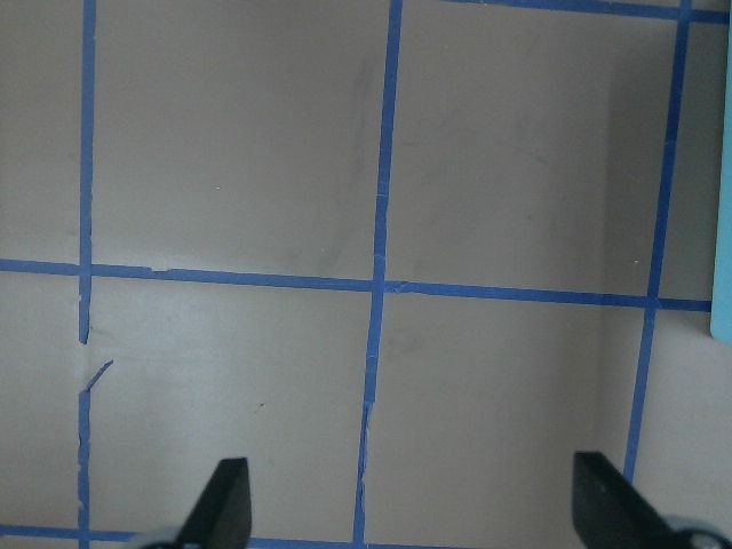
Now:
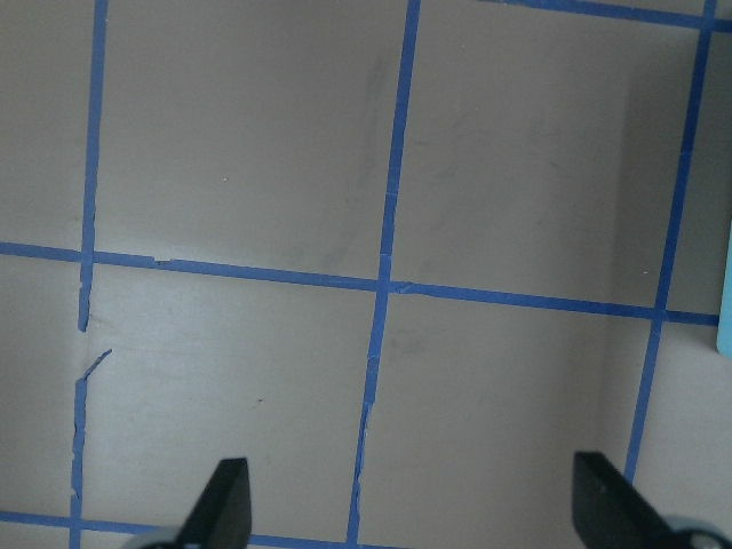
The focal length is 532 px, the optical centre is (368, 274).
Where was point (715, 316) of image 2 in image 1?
[707, 301]
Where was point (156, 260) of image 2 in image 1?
[153, 270]
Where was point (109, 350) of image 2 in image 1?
[110, 361]
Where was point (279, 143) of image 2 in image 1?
[270, 150]
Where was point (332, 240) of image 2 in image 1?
[326, 243]
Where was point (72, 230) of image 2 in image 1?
[70, 244]
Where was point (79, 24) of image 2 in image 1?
[68, 42]
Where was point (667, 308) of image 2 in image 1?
[659, 296]
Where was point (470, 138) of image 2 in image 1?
[457, 137]
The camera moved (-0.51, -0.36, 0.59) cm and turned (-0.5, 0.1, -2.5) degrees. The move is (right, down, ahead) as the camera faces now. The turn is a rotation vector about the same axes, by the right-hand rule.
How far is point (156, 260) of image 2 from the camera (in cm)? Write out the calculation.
Same point in image 1: (153, 270)
Lens distortion: small
Corrected for the turn = (153, 270) rotated by (0.5, -0.1, 2.5) degrees = (152, 256)
Parallax in x = 152 - 156 = -4 px, too small to triangulate
Depth by eye ~ 44.4 cm
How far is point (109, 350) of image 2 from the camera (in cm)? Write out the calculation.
Same point in image 1: (110, 361)
Lens distortion: small
Corrected for the turn = (110, 361) rotated by (0.5, -0.1, 2.5) degrees = (106, 345)
Parallax in y = 345 - 350 = -5 px, too small to triangulate
Depth by eye ~ 45.3 cm
